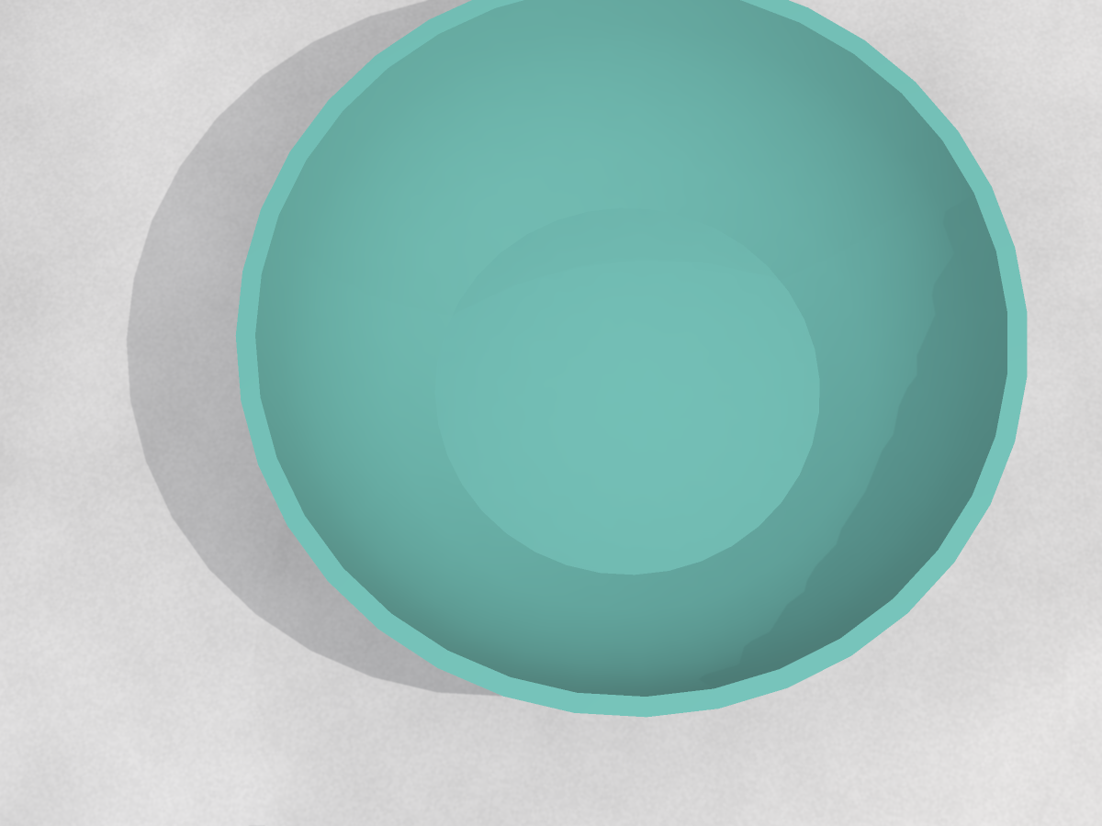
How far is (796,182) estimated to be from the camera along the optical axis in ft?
1.247

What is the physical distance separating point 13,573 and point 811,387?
0.445 feet

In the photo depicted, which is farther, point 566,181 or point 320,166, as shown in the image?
point 566,181

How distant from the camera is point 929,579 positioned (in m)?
0.337

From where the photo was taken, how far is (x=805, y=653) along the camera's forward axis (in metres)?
0.335

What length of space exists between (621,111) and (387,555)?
0.284 feet

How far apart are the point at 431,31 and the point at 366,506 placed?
7.6 cm

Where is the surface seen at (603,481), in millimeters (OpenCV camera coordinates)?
(9, 11, 375)

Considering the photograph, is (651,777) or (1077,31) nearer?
(651,777)

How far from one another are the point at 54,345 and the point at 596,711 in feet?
0.394

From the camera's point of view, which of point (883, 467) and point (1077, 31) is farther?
point (1077, 31)

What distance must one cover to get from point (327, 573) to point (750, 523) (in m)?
0.075

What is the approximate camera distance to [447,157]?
0.378 metres

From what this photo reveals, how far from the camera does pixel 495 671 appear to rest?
0.334 meters

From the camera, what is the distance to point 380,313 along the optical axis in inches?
14.79

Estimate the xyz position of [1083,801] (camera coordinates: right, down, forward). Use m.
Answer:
(0.085, 0.062, 0.363)

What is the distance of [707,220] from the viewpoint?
38.8 cm

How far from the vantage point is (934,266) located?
0.365 meters

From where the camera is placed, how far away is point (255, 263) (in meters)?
0.353

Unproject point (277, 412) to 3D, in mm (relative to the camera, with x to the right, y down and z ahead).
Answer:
(-42, 0, 350)

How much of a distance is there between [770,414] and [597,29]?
69 millimetres
